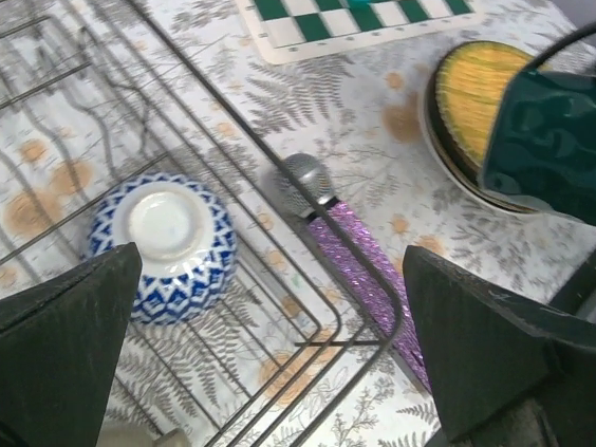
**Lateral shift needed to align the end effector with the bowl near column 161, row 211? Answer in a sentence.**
The horizontal offset in the image from the tool tip to the bowl near column 161, row 211 is 7.3 cm to the left.

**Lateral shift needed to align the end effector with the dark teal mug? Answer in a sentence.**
The horizontal offset in the image from the tool tip to the dark teal mug is 17.1 cm to the right.

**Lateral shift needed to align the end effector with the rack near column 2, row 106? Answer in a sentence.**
The horizontal offset in the image from the tool tip to the rack is 22.1 cm to the left.

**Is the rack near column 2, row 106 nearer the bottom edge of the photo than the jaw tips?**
No.

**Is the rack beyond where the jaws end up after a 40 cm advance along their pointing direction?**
no

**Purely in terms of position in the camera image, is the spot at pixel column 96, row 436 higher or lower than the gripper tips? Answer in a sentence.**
The spot at pixel column 96, row 436 is lower in the camera image.

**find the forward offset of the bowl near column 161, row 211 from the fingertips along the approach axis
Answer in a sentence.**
The bowl near column 161, row 211 lies ahead of the gripper tips, along the gripper axis, by 10.7 cm.

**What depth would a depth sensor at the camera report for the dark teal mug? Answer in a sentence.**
Measured from the camera, the dark teal mug is 24.2 cm away.

